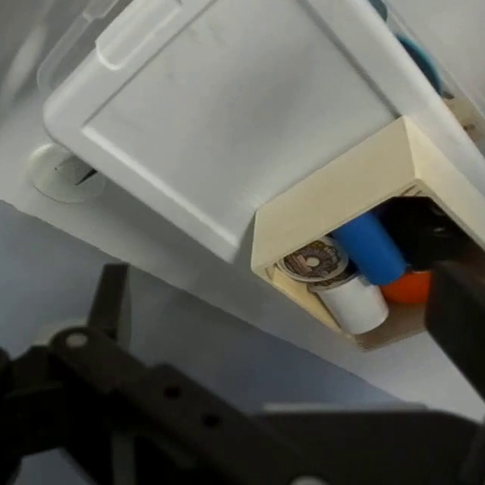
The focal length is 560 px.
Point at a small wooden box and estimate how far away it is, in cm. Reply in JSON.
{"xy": [396, 165], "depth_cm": 32.9}
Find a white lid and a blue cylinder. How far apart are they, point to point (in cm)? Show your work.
White lid: pixel (247, 70), depth: about 34.3 cm
Blue cylinder: pixel (362, 237), depth: about 35.4 cm
Offset in the image plane: about 12.7 cm
Depth offset = 35.4 - 34.3 = 1.1 cm
Total distance = sqrt(offset in the image plane^2 + depth offset^2) = sqrt(12.7^2 + 1.1^2) = 12.7 cm
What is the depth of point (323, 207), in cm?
36.0
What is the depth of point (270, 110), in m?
0.36
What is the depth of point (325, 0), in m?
0.30
